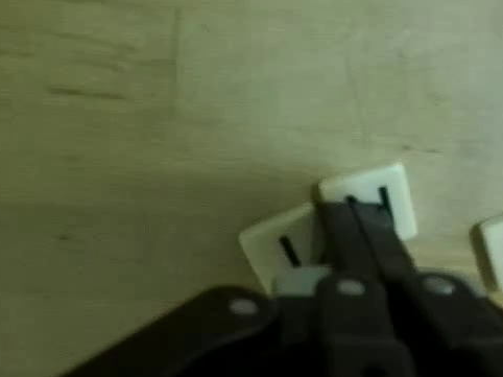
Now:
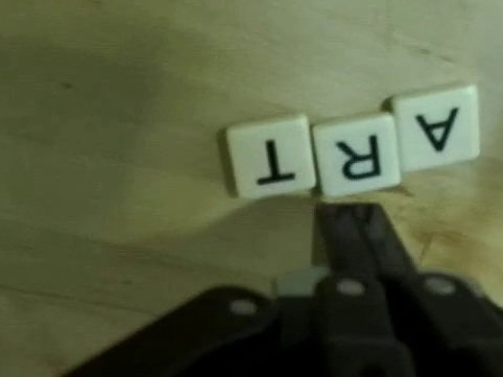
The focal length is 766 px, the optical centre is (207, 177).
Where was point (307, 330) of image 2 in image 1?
on the gripper
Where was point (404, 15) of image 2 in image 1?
[376, 117]
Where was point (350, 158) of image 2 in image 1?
hidden
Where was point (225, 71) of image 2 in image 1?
[213, 200]
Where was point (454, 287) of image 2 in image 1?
on the gripper
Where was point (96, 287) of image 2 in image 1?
out of view
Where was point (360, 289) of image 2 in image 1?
on the gripper
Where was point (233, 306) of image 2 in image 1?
on the gripper
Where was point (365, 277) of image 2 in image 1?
on the gripper
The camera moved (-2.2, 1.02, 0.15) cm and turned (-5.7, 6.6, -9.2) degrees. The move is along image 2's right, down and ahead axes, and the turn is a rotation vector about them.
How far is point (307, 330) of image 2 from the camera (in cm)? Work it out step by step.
In image 1: it moves with the camera, so can't triangulate
Depth by eye ≈ 12.4 cm
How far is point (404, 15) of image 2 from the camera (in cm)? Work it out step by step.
In image 1: (376, 117)
Lens distortion: small
Corrected for the turn = (376, 117) rotated by (5.7, -6.6, 9.2) degrees = (300, 62)
Disparity in x = 300 - 404 = -104 px
Pixels from centre = 300 - 207 = 93 px
Depth = (focal length * move right - pixels from centre * move ahead) / disparity = (766 * (-2.2) - 93 * 0.15) / (-104) = (-1685.2 - 13.95) / (-104) = -1699.15 / (-104) = 16.3 cm
